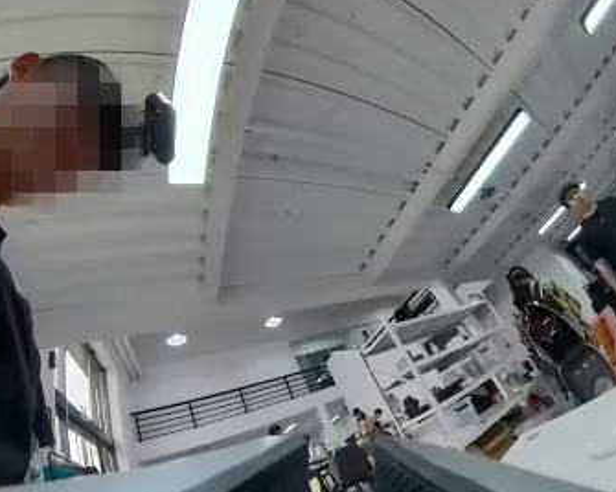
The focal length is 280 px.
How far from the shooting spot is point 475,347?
301.8cm

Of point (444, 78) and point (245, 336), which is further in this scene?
point (245, 336)

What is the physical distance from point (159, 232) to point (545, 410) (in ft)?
16.342

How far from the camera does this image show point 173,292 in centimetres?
267.0

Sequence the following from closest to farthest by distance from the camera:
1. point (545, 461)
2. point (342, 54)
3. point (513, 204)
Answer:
point (545, 461) < point (342, 54) < point (513, 204)

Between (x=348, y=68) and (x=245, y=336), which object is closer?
(x=348, y=68)

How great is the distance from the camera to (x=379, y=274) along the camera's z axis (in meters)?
3.658

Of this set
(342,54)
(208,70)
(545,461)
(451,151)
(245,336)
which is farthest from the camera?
(245,336)

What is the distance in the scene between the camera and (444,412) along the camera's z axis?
6.583 feet

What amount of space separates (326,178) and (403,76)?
3.528 feet

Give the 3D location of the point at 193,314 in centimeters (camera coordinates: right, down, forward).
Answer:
(-113.8, 64.8, 260.7)

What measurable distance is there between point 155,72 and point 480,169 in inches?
112.71

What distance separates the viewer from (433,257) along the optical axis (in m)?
4.470

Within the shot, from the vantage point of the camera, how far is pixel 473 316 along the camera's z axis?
3.946 m

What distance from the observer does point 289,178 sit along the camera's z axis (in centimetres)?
237.5

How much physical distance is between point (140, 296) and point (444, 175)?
10.924 ft

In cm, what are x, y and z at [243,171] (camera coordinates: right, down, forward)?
(-49.9, -58.3, 217.3)

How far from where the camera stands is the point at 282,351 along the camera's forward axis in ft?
29.824

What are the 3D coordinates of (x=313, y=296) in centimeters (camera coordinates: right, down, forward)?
(6.3, 61.3, 334.4)

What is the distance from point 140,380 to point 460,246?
29.073 feet

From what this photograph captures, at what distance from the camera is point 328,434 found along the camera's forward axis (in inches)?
293.00

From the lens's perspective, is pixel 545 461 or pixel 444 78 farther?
pixel 444 78

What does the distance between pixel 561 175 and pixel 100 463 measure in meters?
10.276
